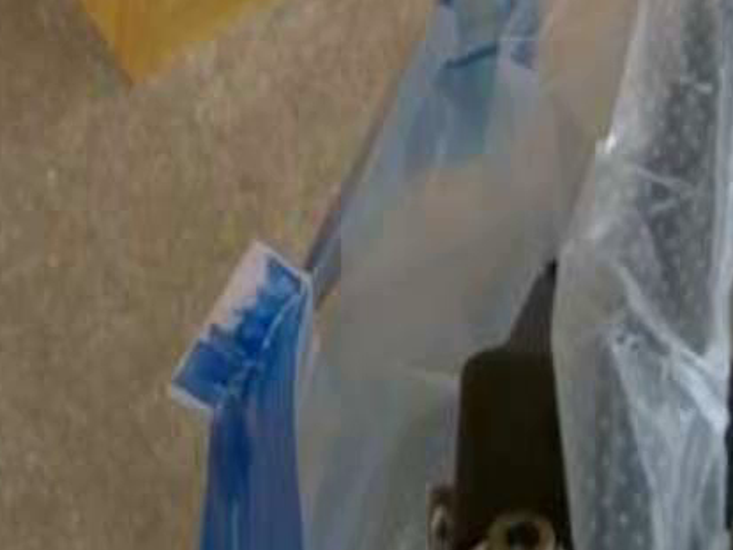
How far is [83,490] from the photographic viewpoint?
546mm

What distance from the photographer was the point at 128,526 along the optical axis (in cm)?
54.5

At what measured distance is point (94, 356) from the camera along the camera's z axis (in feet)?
1.885

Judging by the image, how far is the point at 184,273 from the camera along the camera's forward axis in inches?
23.81

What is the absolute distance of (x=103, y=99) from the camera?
24.83 inches

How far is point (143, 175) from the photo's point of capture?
62.2 cm

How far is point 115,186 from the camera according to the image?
615 mm
